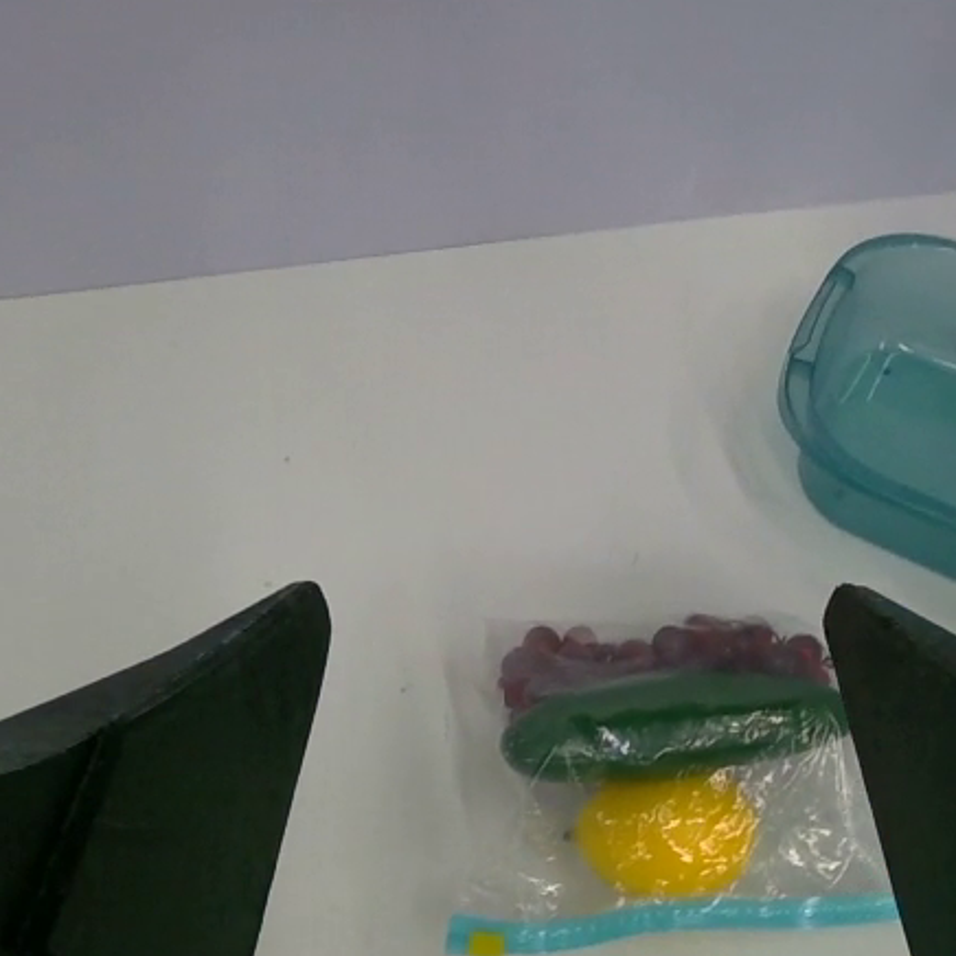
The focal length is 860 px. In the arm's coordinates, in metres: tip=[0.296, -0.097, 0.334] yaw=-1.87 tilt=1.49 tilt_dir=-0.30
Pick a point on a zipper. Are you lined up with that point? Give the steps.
Zipper: at (678, 919)
Going straight down, the gripper lands at: (530, 928)
Error right in the image ≈ 0.070 m
Error up in the image ≈ 0.006 m
Image right, in the arm's axes = (cos(yaw), sin(yaw)) = (cos(-1.87), sin(-1.87)) = (-0.295, -0.956)
Image up, in the arm's axes = (-sin(yaw), cos(yaw)) = (0.956, -0.295)
Move = error right × image right + error up × image up = 0.070 × (-0.295, -0.956) + 0.006 × (0.956, -0.295) = (-0.015, -0.069) m
Target = tip + move = (0.296, -0.097) + (-0.015, -0.069) = (0.281, -0.166) m
Length of the move = √((-0.015)² + (-0.069)²) = 0.071 m
Lined up (within 0.02 m)? 0.071 ≥ 0.02, so no
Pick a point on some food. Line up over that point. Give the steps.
Food: at (669, 729)
Going straight down, the gripper lands at: (530, 928)
Error right in the image ≈ 0.055 m
Error up in the image ≈ 0.069 m
Image right, in the arm's axes = (cos(yaw), sin(yaw)) = (cos(-1.87), sin(-1.87)) = (-0.295, -0.956)
Image up, in the arm's axes = (-sin(yaw), cos(yaw)) = (0.956, -0.295)
Move = error right × image right + error up × image up = 0.055 × (-0.295, -0.956) + 0.069 × (0.956, -0.295) = (0.050, -0.073) m
Target = tip + move = (0.296, -0.097) + (0.050, -0.073) = (0.346, -0.170) m
Length of the move = √(0.050² + (-0.073)²) = 0.088 m
Lined up before the move (within 0.02 m)? 0.088 ≥ 0.02, so no
